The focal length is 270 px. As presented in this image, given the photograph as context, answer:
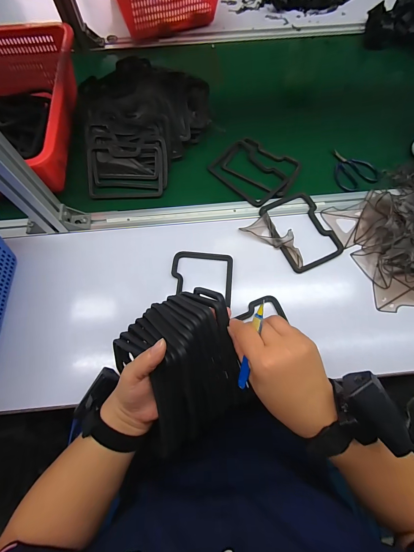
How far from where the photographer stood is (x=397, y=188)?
1.761 ft

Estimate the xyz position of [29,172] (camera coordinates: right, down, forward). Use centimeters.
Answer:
(-26.8, -15.7, 40.6)

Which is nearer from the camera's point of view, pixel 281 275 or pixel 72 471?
pixel 72 471

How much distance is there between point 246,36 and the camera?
28.83 inches

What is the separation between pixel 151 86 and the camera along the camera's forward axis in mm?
516

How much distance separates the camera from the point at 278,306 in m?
0.453

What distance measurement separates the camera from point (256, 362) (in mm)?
262

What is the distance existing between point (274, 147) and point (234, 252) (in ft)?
3.598

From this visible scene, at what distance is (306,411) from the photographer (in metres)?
0.266

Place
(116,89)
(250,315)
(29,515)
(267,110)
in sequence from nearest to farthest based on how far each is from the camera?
(29,515) → (250,315) → (116,89) → (267,110)

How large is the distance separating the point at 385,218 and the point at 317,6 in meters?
0.687

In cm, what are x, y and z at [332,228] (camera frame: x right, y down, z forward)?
(23.4, -8.8, 50.1)

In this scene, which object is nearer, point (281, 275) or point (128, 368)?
point (128, 368)

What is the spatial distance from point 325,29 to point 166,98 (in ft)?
1.834

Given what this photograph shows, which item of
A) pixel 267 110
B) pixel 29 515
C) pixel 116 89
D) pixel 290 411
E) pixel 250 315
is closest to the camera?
pixel 290 411

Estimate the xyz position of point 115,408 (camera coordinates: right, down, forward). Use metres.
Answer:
(-0.106, 0.154, 0.314)

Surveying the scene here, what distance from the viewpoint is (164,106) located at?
506 mm

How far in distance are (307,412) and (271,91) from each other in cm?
136.5

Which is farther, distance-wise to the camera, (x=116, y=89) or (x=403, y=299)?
(x=116, y=89)

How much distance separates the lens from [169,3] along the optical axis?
652mm

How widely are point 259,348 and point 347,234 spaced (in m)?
0.349

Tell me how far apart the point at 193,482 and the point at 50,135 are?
554 mm

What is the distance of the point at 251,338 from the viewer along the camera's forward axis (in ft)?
0.925
